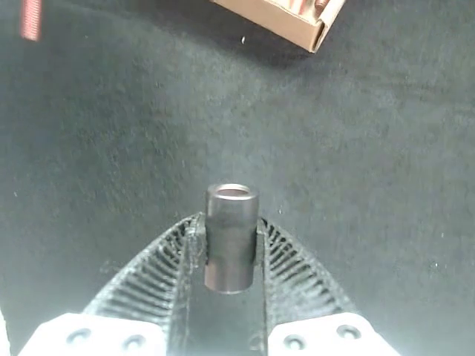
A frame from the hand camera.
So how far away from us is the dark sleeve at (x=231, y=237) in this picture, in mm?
Approx. 119 millimeters
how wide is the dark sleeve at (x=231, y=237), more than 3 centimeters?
Nope
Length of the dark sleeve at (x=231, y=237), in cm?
Approx. 4.0 centimeters
